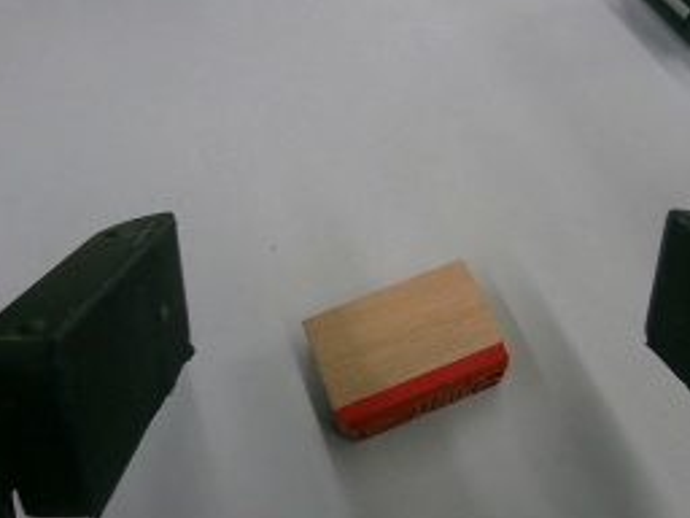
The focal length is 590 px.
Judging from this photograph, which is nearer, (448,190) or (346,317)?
(346,317)

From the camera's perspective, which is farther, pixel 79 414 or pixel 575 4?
pixel 575 4

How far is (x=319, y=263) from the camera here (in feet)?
0.464

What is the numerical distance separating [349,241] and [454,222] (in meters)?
0.026

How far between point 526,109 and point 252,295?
8.7cm

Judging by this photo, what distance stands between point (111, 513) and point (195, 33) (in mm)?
135

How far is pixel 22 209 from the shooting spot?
0.159 metres

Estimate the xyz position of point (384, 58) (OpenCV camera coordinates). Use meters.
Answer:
(0.012, -0.058, 0.169)

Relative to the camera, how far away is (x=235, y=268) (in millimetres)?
144

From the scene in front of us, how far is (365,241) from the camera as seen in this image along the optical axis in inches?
5.61

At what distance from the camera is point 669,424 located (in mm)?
115

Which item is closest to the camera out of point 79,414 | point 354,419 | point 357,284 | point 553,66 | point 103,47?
point 79,414

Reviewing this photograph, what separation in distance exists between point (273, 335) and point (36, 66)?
119mm

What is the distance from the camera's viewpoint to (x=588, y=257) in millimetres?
133

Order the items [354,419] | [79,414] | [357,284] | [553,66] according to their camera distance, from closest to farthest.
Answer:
1. [79,414]
2. [354,419]
3. [357,284]
4. [553,66]

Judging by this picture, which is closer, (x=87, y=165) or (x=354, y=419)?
(x=354, y=419)

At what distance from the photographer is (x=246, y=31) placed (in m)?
0.180

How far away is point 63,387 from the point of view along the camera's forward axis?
6.5cm

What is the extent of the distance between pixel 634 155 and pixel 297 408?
104 millimetres

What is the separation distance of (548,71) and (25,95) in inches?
6.00

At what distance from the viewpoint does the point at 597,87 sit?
0.156 m

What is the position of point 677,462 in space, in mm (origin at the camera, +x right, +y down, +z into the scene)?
(65, 40, 111)

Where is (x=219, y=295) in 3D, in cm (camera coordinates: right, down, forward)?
(-2.9, 0.9, 14.1)
